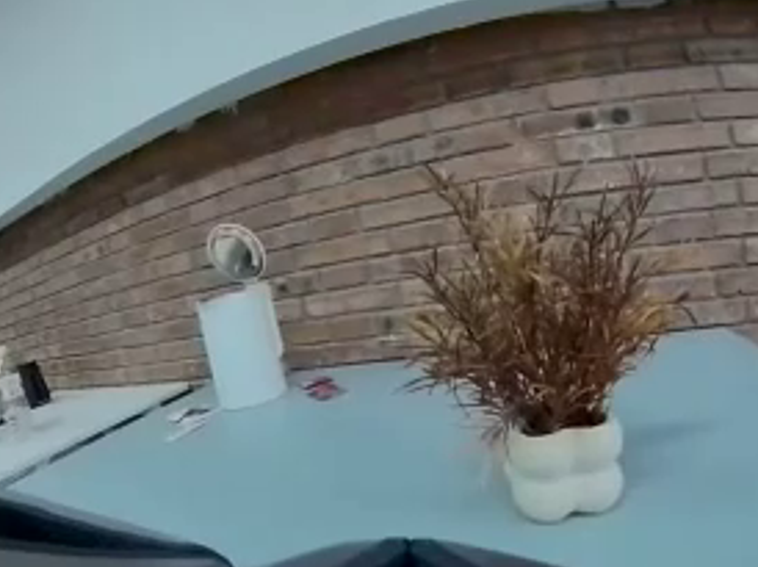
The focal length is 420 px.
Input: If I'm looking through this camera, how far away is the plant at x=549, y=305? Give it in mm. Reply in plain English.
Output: The distance from the camera to the plant at x=549, y=305 is 253 mm.
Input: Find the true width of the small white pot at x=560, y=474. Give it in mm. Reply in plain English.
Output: The real-world width of the small white pot at x=560, y=474 is close to 86 mm.
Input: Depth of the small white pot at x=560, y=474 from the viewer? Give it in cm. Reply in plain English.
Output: Seen from the camera, the small white pot at x=560, y=474 lies at a depth of 29.3 cm.
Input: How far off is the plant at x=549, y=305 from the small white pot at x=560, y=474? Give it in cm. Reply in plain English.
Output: Straight-line distance, the small white pot at x=560, y=474 to the plant at x=549, y=305: 13.1 cm.
